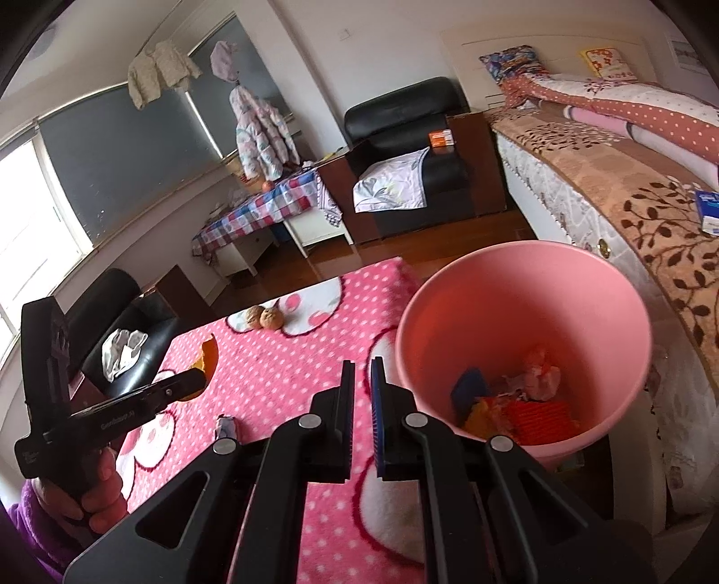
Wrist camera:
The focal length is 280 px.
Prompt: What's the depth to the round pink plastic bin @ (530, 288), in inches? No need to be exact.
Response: Around 11 in

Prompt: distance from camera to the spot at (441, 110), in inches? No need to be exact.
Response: Around 55 in

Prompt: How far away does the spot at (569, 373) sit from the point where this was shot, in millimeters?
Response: Around 276 mm

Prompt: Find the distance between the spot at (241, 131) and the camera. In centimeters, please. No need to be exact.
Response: Around 150 cm

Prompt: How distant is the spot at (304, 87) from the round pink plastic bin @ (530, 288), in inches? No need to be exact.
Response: Around 82 in

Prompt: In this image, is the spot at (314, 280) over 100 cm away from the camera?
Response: Yes

